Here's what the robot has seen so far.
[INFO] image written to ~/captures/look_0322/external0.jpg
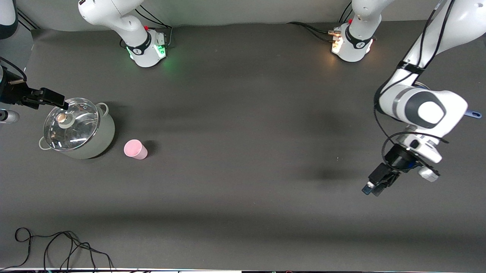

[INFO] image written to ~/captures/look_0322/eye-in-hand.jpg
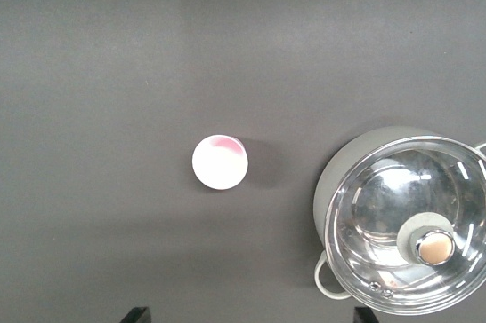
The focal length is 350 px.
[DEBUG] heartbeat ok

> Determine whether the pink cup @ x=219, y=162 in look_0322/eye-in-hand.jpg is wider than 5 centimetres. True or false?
true
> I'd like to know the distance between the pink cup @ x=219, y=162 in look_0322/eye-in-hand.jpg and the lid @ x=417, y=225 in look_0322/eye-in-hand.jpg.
26.9 centimetres
